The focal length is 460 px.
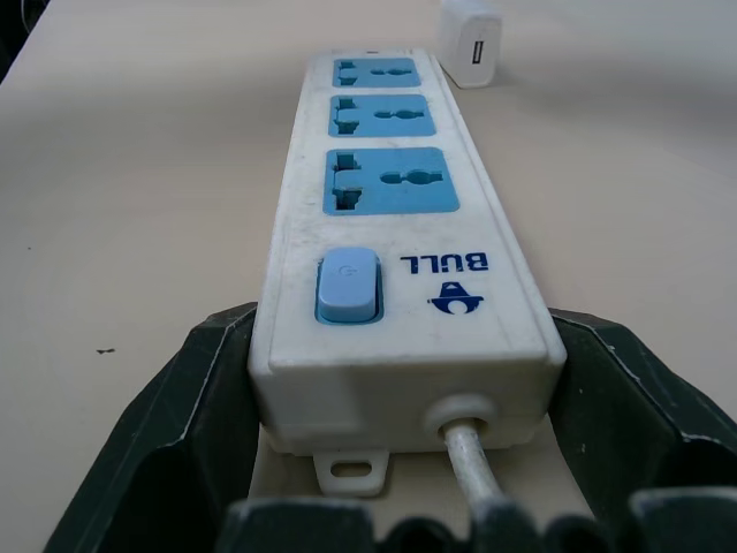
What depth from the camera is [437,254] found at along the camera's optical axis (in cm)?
9.3

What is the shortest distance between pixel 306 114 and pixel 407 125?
3.2 centimetres

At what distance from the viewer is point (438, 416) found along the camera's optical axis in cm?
8.1

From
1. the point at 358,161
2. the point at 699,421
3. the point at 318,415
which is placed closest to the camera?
the point at 699,421

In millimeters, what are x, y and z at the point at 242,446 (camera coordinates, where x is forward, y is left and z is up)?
(72, 19, -27)

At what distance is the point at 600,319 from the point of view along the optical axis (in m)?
0.076

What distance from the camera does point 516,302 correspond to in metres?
0.082

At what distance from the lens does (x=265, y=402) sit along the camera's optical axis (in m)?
0.078

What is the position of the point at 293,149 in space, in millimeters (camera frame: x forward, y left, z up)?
(128, 20, 35)

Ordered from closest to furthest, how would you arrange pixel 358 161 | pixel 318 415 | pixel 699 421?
pixel 699 421 → pixel 318 415 → pixel 358 161

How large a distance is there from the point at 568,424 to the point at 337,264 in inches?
1.94

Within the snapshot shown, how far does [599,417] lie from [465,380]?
2.1 centimetres

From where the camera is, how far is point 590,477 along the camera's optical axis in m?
0.074

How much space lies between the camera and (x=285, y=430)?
3.30 inches

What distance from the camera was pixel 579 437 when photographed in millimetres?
75

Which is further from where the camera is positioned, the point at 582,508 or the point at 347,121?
the point at 347,121

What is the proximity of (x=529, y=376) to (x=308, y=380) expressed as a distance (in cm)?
3.7

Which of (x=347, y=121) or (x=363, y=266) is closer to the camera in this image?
(x=363, y=266)

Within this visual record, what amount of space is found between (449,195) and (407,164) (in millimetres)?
18

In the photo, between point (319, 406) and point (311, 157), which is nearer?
point (319, 406)

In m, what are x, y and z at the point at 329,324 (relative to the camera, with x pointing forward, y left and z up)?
(0.078, 0.006, -0.008)

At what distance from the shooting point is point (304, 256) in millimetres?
93

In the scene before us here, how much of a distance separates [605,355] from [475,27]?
0.181m
